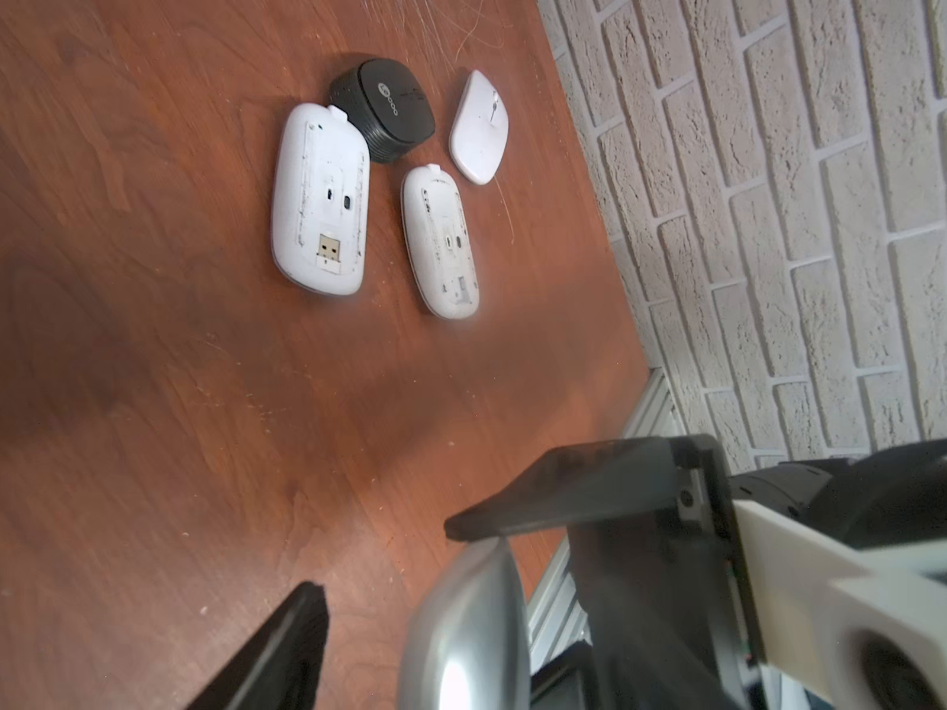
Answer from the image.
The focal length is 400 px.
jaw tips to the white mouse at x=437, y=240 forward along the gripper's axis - 0.247 m
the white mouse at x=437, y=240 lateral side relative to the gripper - Left
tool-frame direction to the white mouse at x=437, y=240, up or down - Up
